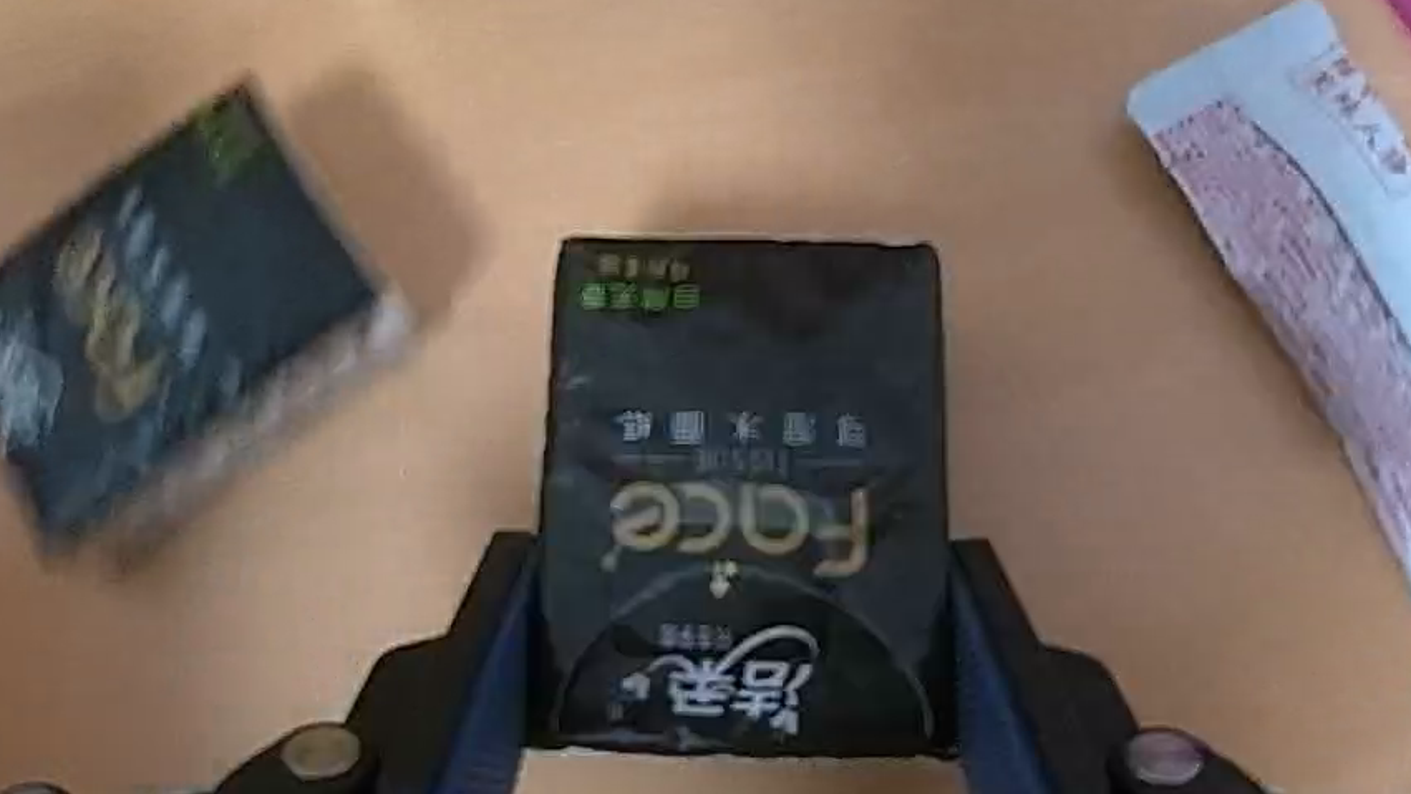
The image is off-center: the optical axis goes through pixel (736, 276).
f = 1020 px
**Question:** Write the position of the black tissue pack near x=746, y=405 relative to the camera as x, y, z, in millimeters, using the axes x right, y down, z forward.
**Answer:** [2, 12, 109]

